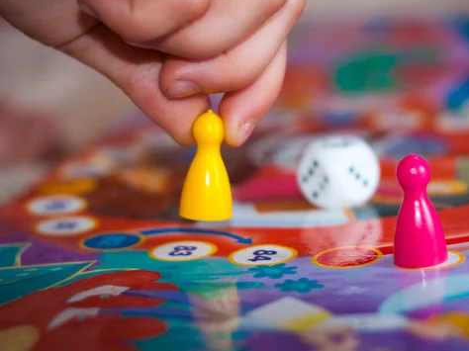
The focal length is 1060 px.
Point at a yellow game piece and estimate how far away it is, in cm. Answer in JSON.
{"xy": [207, 174], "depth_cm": 23.7}
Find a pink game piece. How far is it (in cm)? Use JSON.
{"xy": [417, 219], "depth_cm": 21.3}
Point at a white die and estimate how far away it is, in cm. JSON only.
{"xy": [338, 172], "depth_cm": 24.5}
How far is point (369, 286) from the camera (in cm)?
20.4
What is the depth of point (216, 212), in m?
0.236
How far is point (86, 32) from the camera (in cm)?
24.2
